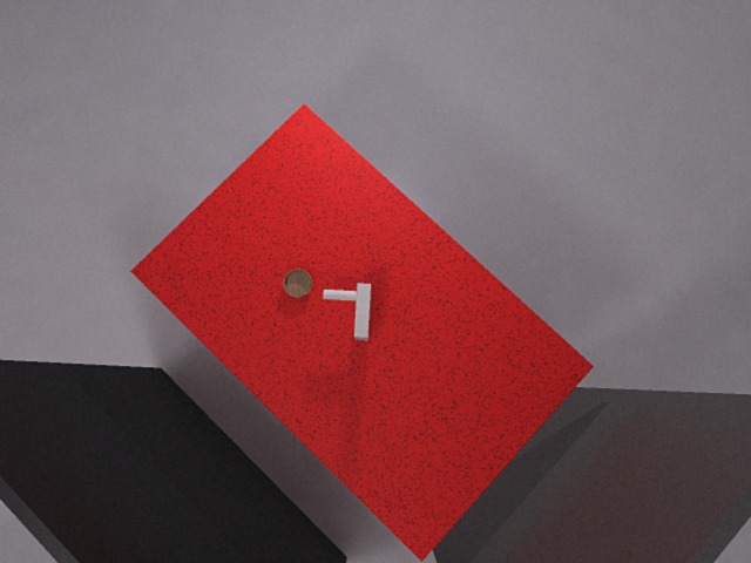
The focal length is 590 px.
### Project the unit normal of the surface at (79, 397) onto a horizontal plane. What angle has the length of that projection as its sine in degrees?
90

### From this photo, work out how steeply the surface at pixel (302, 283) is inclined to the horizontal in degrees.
1

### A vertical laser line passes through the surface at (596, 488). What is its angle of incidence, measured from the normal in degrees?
90

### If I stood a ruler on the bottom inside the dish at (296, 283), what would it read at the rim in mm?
14

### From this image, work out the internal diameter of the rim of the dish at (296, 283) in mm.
56

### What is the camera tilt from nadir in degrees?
9

